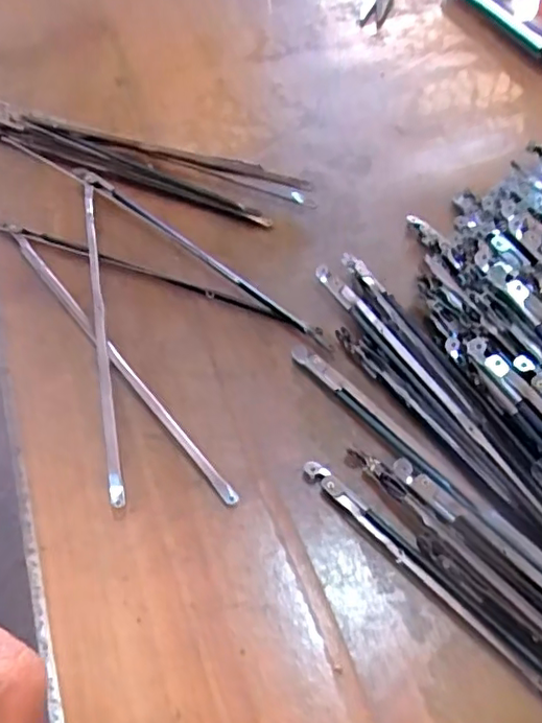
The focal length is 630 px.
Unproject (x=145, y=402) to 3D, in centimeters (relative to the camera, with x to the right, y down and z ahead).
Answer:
(-5.1, 1.7, 25.5)

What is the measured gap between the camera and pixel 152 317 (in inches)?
11.12

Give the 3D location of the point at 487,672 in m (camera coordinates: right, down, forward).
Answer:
(0.067, 0.097, 0.195)

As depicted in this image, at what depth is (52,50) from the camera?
1.396 ft

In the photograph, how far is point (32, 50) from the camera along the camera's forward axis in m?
0.43

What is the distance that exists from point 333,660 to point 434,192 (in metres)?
0.23

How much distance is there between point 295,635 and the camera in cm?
20.6

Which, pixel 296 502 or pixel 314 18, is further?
pixel 314 18

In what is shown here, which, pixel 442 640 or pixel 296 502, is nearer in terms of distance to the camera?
pixel 442 640

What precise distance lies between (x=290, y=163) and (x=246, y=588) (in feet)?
0.75

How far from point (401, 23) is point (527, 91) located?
10.6 centimetres

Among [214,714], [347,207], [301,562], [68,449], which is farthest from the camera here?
[347,207]

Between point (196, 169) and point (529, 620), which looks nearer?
point (529, 620)

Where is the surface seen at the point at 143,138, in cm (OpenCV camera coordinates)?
(-7.0, -12.3, 34.8)

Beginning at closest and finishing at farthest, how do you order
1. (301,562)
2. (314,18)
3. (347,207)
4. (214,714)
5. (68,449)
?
1. (214,714)
2. (301,562)
3. (68,449)
4. (347,207)
5. (314,18)

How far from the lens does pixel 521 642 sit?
195mm

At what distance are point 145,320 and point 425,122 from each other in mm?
207

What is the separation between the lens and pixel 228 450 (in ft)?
0.81

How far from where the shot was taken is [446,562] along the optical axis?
0.21 m

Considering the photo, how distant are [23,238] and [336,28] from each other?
268mm

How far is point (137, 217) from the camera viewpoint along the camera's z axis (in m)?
0.32

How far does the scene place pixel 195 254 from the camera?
299 millimetres

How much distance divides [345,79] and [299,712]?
1.146 feet
